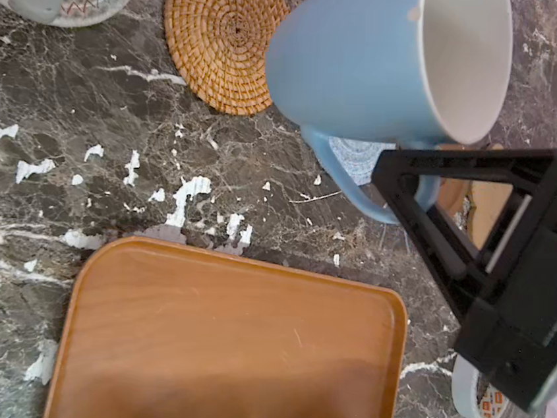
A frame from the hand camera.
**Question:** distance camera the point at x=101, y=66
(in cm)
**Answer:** 26.3

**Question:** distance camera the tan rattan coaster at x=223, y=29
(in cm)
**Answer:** 30.7

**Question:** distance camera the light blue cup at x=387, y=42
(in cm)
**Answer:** 17.4

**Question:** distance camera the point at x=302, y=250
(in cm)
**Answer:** 36.4

